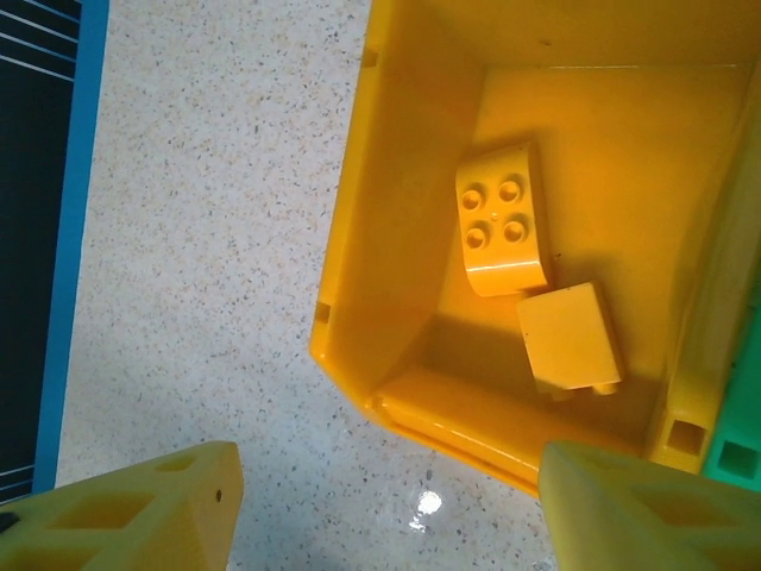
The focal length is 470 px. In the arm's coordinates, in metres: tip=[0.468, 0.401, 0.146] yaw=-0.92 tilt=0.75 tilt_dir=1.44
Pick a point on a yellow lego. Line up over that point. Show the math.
Yellow lego: at (501, 208)
Spot straight below the gripper: (541, 385)
Gap right in the picture: about -0.012 m
Gap up in the picture: about 0.071 m
Picture right, in the arm's axes = (cos(yaw), sin(yaw)) = (cos(-0.92), sin(-0.92)) = (0.606, -0.796)
Picture up, in the arm's axes = (-sin(yaw), cos(yaw)) = (0.796, 0.606)
Move = gap right * picture right + gap up * picture up = -0.012 * (0.606, -0.796) + 0.071 * (0.796, 0.606) = (0.049, 0.053) m
New position = tip + move = (0.468, 0.401) + (0.049, 0.053) = (0.517, 0.454) m
Distance to move = sqrt(0.049^2 + 0.053^2) = 0.072 m
Lined up to begin with (within 0.02 m)? 0.072 >= 0.02, so no
